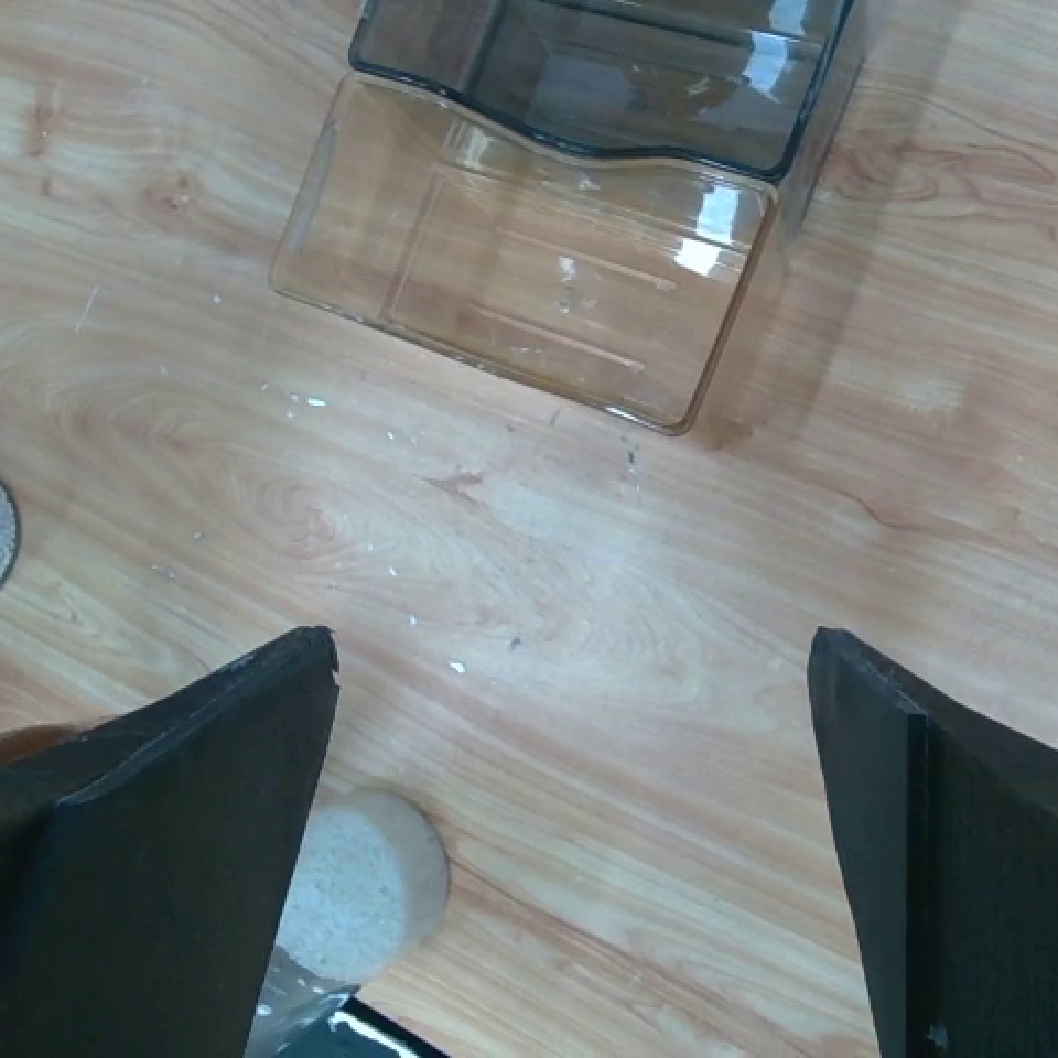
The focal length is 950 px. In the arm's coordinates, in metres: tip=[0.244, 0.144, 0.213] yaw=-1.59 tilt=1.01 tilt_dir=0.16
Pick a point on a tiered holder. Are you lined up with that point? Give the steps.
Tiered holder: at (530, 243)
Spot straight below the gripper: (742, 641)
Error right in the image ≈ -0.079 m
Error up in the image ≈ 0.155 m
Image right, in the arm's axes = (cos(yaw), sin(yaw)) = (cos(-1.59), sin(-1.59)) = (-0.019, -1.000)
Image up, in the arm's axes = (-sin(yaw), cos(yaw)) = (1.000, -0.019)
Move = error right · image right + error up · image up = -0.079 · (-0.019, -1.000) + 0.155 · (1.000, -0.019) = (0.157, 0.076) m
Target = tip + move = (0.244, 0.144) + (0.157, 0.076) = (0.401, 0.220) m
Length of the move = √(0.157² + 0.076²) = 0.174 m
Lined up (within 0.02 m)? 0.174 ≥ 0.02, so no
